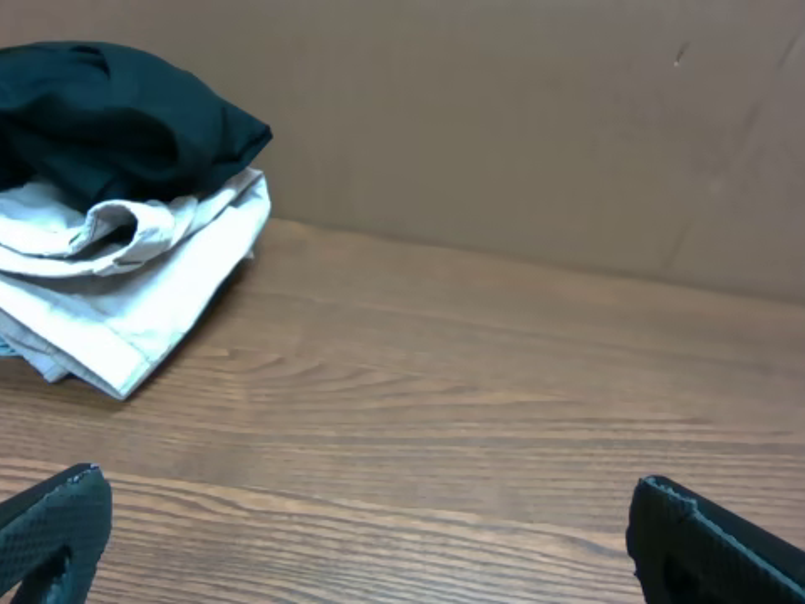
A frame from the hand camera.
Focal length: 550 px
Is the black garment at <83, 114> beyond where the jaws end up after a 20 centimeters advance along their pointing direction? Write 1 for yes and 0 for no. 1
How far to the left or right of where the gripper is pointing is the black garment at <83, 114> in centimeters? left by 16.9 centimeters
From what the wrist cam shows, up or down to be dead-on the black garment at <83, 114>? up
